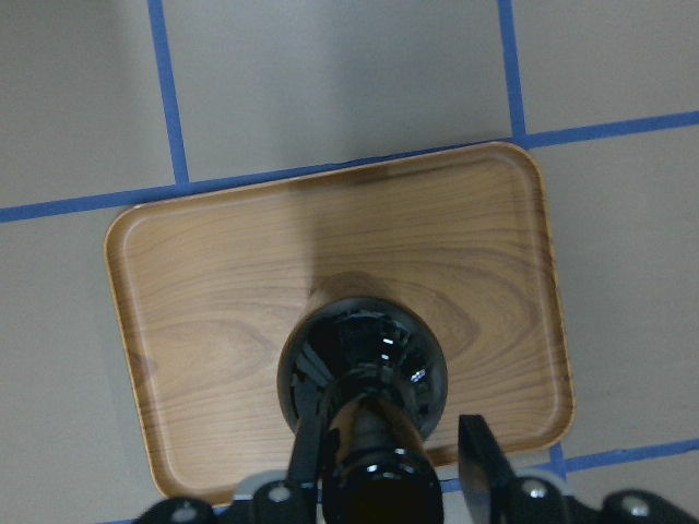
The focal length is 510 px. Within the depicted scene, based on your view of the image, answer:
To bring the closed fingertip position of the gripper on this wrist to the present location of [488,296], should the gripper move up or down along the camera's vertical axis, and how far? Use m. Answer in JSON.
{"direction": "up", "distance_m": 0.033}

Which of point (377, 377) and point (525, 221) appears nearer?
point (377, 377)

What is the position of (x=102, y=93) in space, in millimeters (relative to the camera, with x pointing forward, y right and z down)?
(355, -178, -118)

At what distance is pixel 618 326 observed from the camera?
0.373 m

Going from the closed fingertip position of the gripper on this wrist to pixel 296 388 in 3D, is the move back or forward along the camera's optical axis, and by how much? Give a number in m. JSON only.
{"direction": "forward", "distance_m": 0.033}

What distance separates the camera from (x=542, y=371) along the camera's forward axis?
1.215ft

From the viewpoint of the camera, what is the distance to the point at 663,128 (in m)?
0.363

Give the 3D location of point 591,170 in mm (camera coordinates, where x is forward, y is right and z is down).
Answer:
(364, 171, -65)

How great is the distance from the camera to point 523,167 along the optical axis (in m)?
0.359

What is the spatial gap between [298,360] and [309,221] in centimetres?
17.8

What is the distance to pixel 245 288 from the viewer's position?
14.33 inches

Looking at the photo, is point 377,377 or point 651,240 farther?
point 651,240

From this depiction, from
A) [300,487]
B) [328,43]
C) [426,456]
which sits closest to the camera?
[300,487]

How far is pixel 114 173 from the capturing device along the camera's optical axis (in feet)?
1.178

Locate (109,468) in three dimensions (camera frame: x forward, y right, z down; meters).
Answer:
(0.375, -0.182, 0.155)

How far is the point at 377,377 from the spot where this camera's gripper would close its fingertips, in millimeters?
26

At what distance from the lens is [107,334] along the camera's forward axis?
0.367 meters

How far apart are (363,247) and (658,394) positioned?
247mm

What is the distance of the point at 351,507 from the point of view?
123 millimetres

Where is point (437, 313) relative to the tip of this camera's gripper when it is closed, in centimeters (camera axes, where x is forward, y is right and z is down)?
(20.6, 4.9, -2.0)

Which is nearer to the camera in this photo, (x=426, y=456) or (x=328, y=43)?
(x=426, y=456)

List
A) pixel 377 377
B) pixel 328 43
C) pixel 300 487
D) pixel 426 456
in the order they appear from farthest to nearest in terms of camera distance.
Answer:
pixel 328 43, pixel 377 377, pixel 426 456, pixel 300 487

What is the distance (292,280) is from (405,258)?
0.273 ft

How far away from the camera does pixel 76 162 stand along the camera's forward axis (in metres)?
0.358

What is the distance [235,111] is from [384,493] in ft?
0.984

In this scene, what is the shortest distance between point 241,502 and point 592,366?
32.7 centimetres

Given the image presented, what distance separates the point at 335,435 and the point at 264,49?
293 mm
